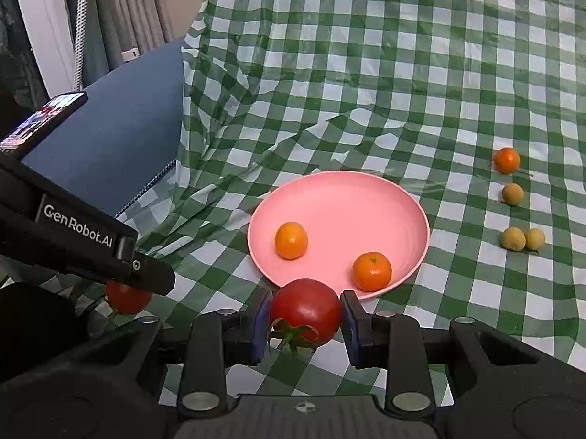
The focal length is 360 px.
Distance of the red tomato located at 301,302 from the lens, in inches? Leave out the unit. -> 4.9
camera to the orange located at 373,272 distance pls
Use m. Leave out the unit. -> 0.328
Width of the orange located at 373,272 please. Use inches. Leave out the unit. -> 1.5
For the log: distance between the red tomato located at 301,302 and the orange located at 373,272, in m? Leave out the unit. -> 0.214
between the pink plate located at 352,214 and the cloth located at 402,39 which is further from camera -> cloth
